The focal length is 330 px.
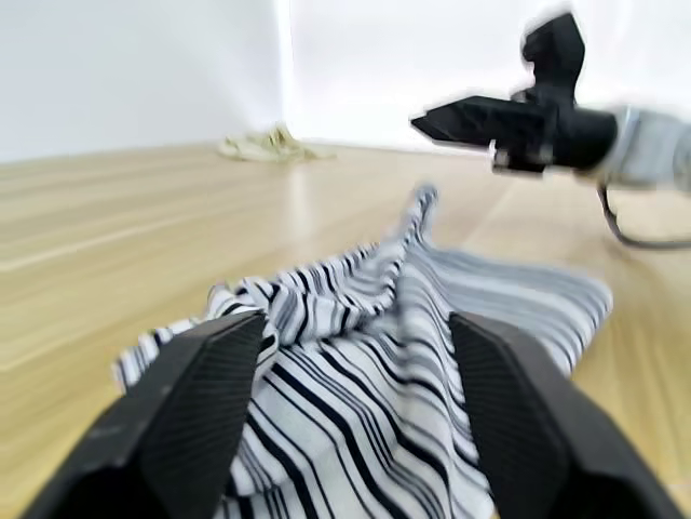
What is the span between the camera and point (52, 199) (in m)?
0.387

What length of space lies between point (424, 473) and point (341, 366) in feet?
0.189

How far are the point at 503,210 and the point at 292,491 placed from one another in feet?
1.313

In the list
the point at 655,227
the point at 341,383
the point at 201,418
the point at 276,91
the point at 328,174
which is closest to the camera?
the point at 201,418

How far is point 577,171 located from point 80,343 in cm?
37.9

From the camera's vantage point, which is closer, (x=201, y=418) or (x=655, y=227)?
(x=201, y=418)

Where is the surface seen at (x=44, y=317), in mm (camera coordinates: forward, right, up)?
(187, -175, -20)

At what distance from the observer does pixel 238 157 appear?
644 millimetres

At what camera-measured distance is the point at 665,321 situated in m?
0.210

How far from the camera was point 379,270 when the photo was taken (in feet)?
0.773

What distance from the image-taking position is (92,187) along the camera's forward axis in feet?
1.419

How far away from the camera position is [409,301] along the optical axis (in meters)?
0.200

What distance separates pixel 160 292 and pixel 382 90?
78.0 cm

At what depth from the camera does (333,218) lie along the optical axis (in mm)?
360

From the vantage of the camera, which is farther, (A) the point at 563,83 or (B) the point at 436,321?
(A) the point at 563,83

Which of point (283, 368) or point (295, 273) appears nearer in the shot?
point (283, 368)

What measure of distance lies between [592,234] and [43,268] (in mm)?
491

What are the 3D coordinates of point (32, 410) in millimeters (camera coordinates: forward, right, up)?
(134, -132, -53)

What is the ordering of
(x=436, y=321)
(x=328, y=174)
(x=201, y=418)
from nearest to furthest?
(x=201, y=418)
(x=436, y=321)
(x=328, y=174)

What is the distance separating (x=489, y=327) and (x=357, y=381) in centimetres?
8.3

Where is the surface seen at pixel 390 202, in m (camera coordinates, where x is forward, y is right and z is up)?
(0.422, 0.053, 0.104)

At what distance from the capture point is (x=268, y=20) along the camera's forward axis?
778mm

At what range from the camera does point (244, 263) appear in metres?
0.259
